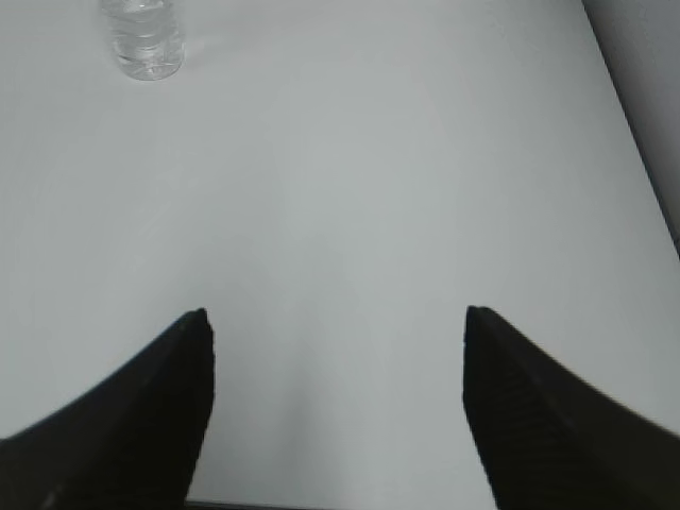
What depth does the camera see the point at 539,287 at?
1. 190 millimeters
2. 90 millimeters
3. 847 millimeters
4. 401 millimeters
4.

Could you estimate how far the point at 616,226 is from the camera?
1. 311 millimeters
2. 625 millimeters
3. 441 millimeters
3.

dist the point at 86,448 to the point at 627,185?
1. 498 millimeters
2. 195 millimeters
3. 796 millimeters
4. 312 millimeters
1.

